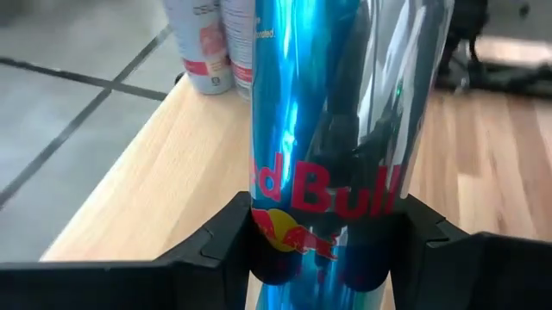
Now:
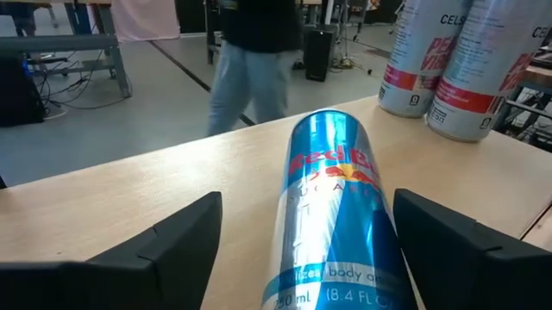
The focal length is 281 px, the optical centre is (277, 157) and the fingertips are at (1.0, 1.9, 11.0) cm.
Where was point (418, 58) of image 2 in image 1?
[197, 47]
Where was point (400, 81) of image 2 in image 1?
[197, 69]
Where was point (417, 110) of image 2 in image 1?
[224, 87]
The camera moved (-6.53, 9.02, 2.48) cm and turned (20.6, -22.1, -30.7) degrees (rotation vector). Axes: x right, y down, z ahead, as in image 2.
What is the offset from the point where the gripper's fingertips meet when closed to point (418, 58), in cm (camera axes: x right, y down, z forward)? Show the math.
Same point in image 1: (197, 47)
Lens distortion: small
With the camera's turn undone = (197, 47) rotated by (-20.6, 22.1, 30.7) degrees = (342, 155)
Disparity in y = 155 − 58 = 97 px
Pixels from centre = 155 − 157 = -2 px
Depth = (focal length × move down − pixels from centre × move ahead) ÷ disparity = (281 × 9.02 − (-2) × 2.48) ÷ 97 = (2534.62 − (-4.96)) ÷ 97 = 2539.58 ÷ 97 = 26.2 cm
Right of the camera ≈ 13.4 cm
Down from the camera ≈ -9.3 cm
Offset = (right, down, depth) − fingertips = (13.4, -9.3, 26.2) − (1.0, 1.9, 11.0) = (12.4, -11.2, 15.2) cm
Would the fingertips close on that exact spot? no
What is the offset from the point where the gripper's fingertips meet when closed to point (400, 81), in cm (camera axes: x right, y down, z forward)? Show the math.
Same point in image 1: (197, 69)
Lens distortion: small
With the camera's turn undone = (197, 69) rotated by (-20.6, 22.1, 30.7) degrees = (331, 171)
Disparity in y = 171 − 81 = 90 px
Pixels from centre = 171 − 157 = 14 px
Depth = (focal length × move down − pixels from centre × move ahead) ÷ disparity = (281 × 9.02 − 14 × 2.48) ÷ 90 = (2534.62 − 34.72) ÷ 90 = 2499.9 ÷ 90 = 27.8 cm
Right of the camera ≈ 12.3 cm
Down from the camera ≈ -7.6 cm
Offset = (right, down, depth) − fingertips = (12.3, -7.6, 27.8) − (1.0, 1.9, 11.0) = (11.3, -9.5, 16.8) cm
Would the fingertips close on that exact spot? no
